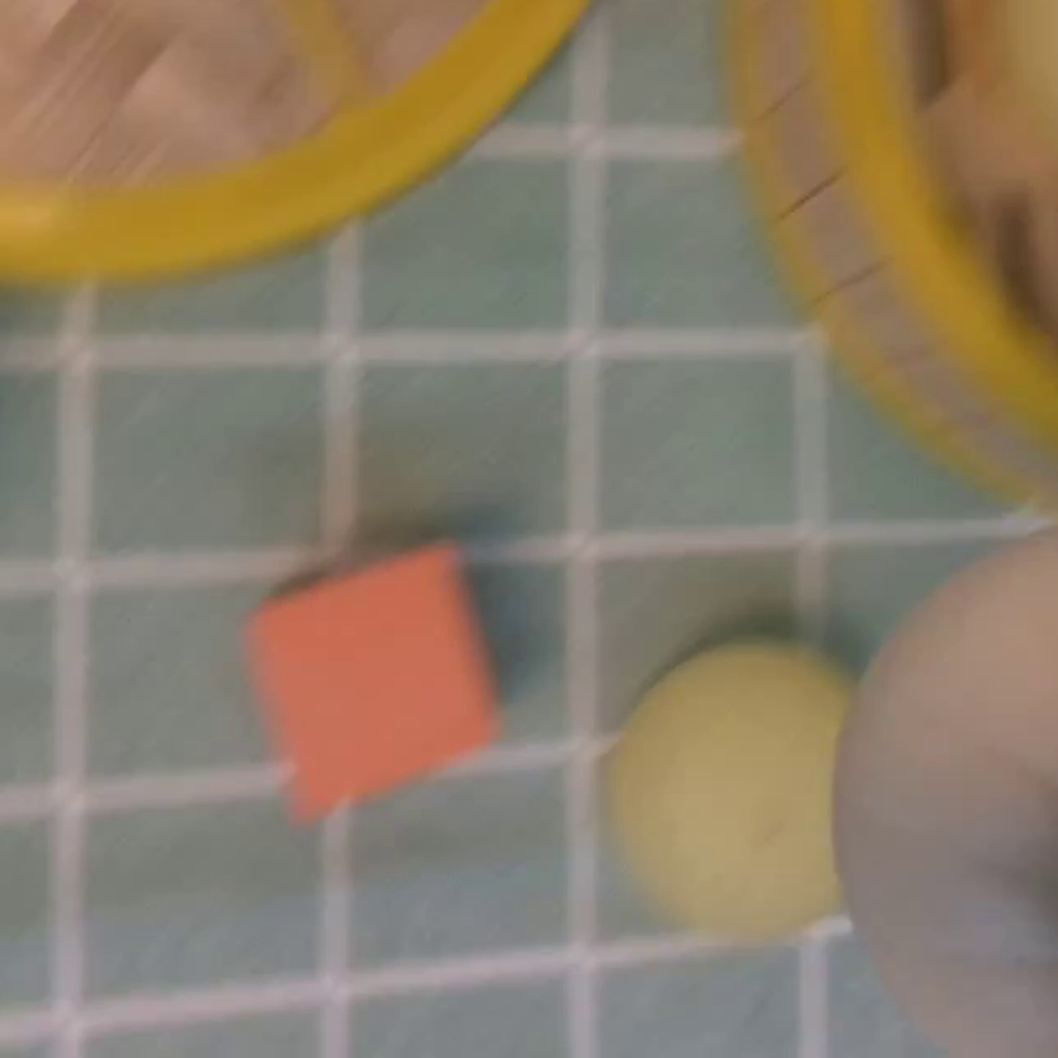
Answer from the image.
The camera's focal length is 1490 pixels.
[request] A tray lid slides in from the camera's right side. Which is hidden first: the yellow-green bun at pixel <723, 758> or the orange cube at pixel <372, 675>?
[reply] the yellow-green bun
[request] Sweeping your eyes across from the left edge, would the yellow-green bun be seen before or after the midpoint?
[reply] after
